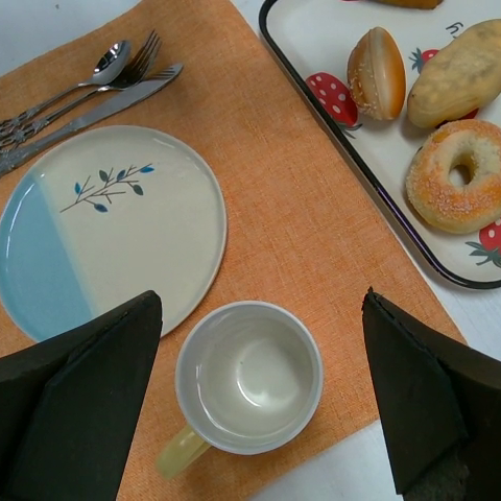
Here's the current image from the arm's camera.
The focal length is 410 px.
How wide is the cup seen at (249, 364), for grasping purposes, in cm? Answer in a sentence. The width of the cup seen at (249, 364) is 7.6cm.
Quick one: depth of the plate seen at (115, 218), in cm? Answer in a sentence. The scene depth at the plate seen at (115, 218) is 35.9cm.
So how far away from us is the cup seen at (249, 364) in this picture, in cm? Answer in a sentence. As far as I can tell, the cup seen at (249, 364) is 31.3cm from the camera.
